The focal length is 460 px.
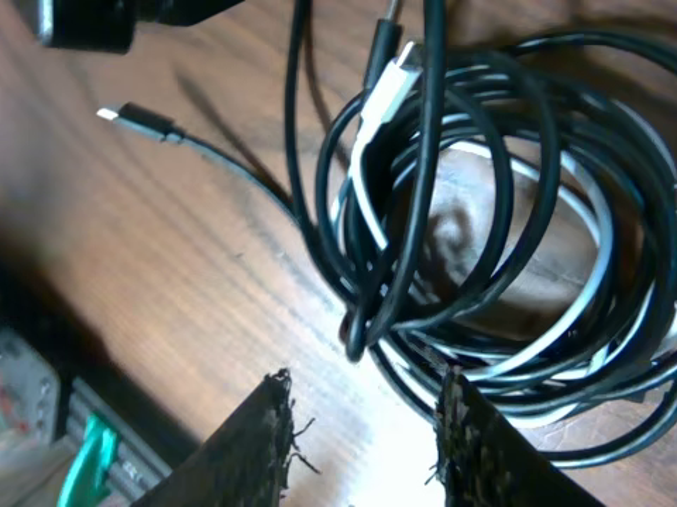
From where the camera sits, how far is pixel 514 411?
136 mm

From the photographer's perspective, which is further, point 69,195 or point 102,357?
point 102,357

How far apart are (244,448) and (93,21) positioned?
0.07m

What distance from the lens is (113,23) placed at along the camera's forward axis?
7.6 centimetres

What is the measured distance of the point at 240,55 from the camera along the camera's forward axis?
0.18m

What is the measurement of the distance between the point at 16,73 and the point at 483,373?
29.7 cm

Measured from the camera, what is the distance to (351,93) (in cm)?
16.3

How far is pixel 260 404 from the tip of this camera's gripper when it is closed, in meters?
0.02

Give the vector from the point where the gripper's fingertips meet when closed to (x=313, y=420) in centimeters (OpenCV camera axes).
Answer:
(-1.4, 4.3, 11.7)

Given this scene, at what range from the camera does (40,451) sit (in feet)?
0.97

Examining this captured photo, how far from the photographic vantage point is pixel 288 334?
0.21m

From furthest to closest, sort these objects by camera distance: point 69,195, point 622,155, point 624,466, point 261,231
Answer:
point 69,195 > point 261,231 > point 624,466 > point 622,155

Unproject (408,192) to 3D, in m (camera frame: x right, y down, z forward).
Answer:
(0.024, -0.021, 0.158)

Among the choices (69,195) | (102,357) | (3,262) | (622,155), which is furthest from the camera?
(3,262)

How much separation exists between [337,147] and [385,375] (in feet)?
0.28

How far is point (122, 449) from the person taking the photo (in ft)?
0.88

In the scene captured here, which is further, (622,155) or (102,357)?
(102,357)

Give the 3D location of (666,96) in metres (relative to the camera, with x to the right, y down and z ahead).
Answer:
(0.087, -0.042, 0.117)

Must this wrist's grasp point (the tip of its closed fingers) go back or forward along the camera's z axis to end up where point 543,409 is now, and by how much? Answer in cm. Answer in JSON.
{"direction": "forward", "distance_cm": 3.7}

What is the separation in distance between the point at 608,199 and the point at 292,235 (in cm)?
11.7

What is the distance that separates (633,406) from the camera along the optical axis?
0.14 metres

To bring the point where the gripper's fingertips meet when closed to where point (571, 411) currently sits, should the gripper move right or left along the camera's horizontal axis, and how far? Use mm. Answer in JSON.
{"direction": "right", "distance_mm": 67}

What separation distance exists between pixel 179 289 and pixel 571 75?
19.7 cm

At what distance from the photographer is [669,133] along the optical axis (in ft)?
0.39

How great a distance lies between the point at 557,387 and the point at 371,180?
0.276ft

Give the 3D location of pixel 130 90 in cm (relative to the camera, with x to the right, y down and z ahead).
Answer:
(-9.9, -7.8, 22.1)
